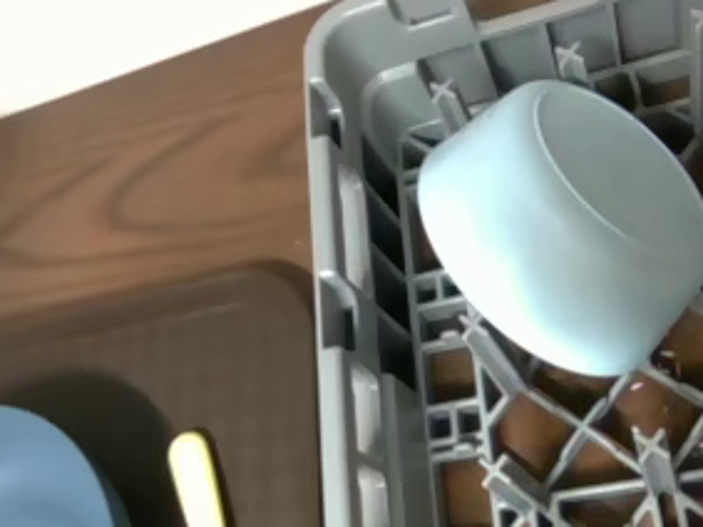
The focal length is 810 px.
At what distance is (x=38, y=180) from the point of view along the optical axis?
0.552m

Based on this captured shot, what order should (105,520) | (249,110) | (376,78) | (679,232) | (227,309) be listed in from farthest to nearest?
1. (249,110)
2. (227,309)
3. (376,78)
4. (105,520)
5. (679,232)

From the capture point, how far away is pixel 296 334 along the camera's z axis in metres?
0.422

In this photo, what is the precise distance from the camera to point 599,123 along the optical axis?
0.983ft

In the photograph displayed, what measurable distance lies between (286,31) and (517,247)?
0.289 m

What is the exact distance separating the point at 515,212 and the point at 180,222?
10.20 inches

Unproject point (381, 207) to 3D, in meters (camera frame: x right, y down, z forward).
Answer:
(0.015, -0.026, 0.389)

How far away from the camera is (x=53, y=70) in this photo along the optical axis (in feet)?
1.834

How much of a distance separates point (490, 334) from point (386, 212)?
0.260 feet

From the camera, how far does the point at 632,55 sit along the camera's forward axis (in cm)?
39.1

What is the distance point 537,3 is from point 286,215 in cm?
17.5

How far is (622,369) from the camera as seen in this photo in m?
0.281

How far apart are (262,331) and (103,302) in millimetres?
112

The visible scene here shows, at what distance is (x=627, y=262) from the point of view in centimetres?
27.0

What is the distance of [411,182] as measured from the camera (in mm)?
420

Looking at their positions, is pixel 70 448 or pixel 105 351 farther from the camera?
pixel 105 351

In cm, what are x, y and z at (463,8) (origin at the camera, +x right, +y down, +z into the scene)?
(5.1, -11.3, 36.5)

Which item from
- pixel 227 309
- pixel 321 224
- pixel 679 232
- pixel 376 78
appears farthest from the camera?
pixel 227 309

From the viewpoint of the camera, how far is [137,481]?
0.423 m

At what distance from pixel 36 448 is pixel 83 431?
0.035 m

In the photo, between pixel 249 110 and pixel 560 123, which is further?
pixel 249 110

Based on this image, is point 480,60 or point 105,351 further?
point 105,351

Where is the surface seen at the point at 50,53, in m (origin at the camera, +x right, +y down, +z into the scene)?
(-0.190, -0.133, 0.543)
